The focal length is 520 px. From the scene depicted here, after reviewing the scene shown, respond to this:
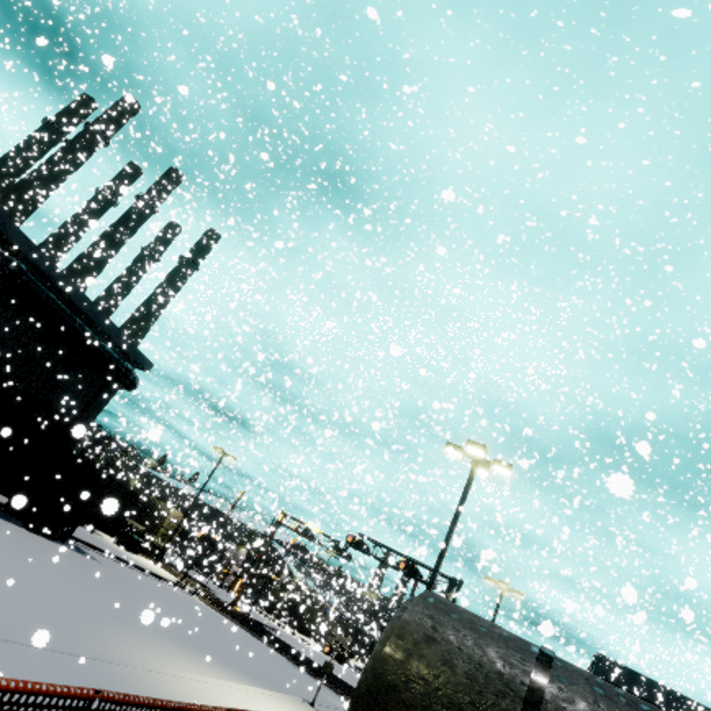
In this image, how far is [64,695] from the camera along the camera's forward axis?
18.7ft

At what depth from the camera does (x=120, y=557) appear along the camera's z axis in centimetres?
3316

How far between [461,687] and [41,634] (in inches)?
126

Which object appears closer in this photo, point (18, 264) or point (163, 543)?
point (18, 264)

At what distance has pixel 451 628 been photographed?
4.96 meters

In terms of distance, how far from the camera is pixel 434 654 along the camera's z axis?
471 cm

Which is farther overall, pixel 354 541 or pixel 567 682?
pixel 354 541

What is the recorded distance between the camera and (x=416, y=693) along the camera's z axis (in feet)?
14.8

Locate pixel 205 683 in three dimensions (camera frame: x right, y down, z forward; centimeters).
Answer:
(-420, 894, 1551)

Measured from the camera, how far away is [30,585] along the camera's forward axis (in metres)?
15.5

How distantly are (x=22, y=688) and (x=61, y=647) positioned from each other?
269 inches

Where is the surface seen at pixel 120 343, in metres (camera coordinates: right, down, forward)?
(-14.92, -1.01, 32.87)

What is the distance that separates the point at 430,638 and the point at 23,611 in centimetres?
1227

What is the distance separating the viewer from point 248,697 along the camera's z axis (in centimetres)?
1722

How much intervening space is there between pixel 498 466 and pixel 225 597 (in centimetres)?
4493

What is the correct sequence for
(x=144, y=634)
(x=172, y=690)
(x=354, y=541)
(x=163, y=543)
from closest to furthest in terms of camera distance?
(x=172, y=690), (x=144, y=634), (x=354, y=541), (x=163, y=543)

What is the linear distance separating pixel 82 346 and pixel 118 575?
1258cm

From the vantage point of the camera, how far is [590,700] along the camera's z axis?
449 cm

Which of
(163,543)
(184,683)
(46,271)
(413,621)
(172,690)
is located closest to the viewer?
(413,621)

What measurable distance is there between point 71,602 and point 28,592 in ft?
6.95

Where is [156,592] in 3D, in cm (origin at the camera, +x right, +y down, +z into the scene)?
(-1109, 1281, 3034)

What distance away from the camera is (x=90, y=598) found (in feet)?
61.3

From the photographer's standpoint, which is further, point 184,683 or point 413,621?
point 184,683
